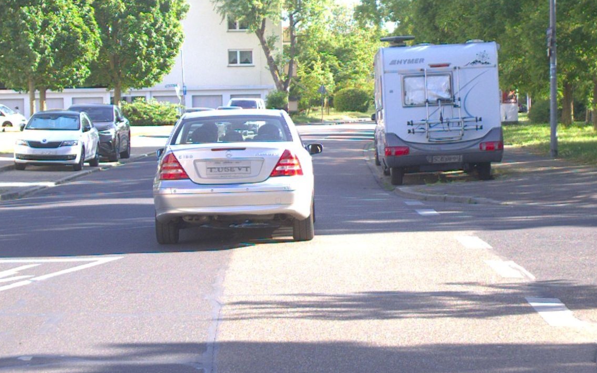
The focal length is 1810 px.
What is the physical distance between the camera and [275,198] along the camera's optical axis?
17.9 meters

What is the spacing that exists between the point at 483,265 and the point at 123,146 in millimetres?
34486

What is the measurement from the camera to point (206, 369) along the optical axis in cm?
1050

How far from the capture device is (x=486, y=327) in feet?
41.5

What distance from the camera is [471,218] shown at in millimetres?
23124

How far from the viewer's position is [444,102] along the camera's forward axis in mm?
33994

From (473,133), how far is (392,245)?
15.3 metres

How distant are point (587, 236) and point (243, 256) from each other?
3.94 meters

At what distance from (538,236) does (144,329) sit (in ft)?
27.2

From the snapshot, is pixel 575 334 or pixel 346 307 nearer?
pixel 575 334

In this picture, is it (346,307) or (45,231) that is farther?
(45,231)

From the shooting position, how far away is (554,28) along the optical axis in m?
42.5

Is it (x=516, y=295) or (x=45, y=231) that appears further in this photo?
(x=45, y=231)

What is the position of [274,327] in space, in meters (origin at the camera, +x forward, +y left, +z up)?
(12.38, 0.16, -0.96)

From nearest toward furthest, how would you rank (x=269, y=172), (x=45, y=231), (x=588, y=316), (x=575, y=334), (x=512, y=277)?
(x=575, y=334) → (x=588, y=316) → (x=512, y=277) → (x=269, y=172) → (x=45, y=231)

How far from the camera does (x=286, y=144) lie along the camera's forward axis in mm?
18503

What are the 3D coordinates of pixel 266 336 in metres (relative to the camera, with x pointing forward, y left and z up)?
(11.88, 0.21, -0.98)

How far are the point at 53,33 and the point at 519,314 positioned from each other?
60086 mm

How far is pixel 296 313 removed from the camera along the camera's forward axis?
13.2 meters

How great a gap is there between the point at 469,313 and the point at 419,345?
1.49 meters

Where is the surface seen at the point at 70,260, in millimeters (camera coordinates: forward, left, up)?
(17791, 2249, -725)

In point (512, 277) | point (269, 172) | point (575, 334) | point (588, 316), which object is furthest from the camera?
point (269, 172)

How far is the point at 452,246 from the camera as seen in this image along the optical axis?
1877cm
